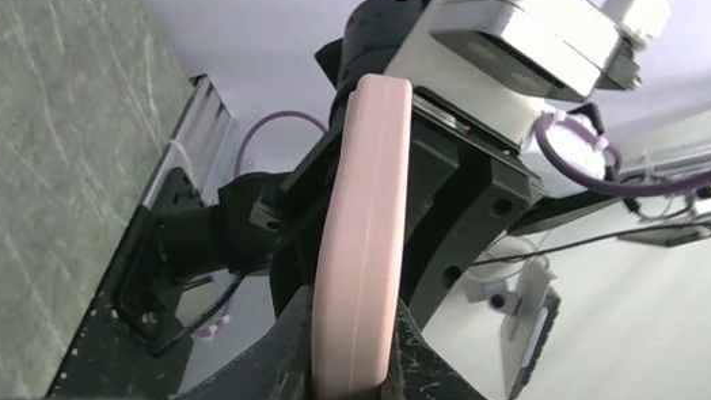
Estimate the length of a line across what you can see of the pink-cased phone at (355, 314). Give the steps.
True size: about 1.3 cm
Endpoints: (313, 311), (394, 318)
Size in the image = sqrt((394 - 313)^2 + (318 - 311)^2) = 81 px
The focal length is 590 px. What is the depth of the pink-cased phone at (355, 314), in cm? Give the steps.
Distance from the camera = focal length * true size / size in the image = 590 * 1.3 / 81 = 9.5 cm
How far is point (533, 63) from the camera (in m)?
0.160
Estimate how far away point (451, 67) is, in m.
0.196
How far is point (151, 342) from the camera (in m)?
0.506
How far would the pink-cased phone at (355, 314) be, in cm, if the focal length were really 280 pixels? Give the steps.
Distance from the camera = focal length * true size / size in the image = 280 * 1.3 / 81 = 4.5 cm
